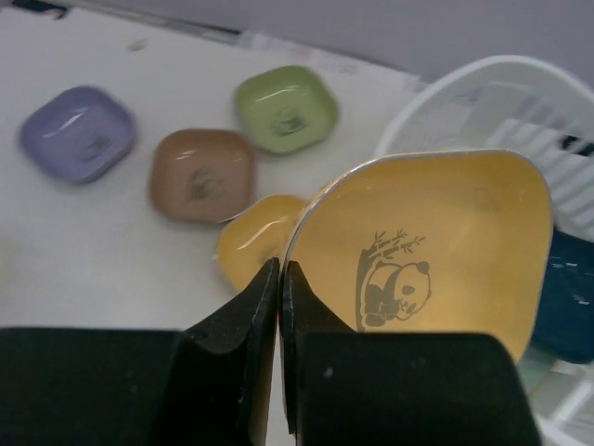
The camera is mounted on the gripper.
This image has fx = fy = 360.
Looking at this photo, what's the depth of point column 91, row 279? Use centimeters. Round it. Its depth is about 47 centimeters.
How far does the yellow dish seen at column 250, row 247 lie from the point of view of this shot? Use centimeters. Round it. I'd say 48 centimeters.
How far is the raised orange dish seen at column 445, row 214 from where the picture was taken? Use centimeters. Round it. Approximately 19 centimeters.
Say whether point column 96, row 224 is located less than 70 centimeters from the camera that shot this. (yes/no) Yes.
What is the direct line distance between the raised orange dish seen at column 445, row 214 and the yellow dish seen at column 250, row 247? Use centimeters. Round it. Roughly 32 centimeters in a straight line.
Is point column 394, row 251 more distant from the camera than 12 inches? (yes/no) No.
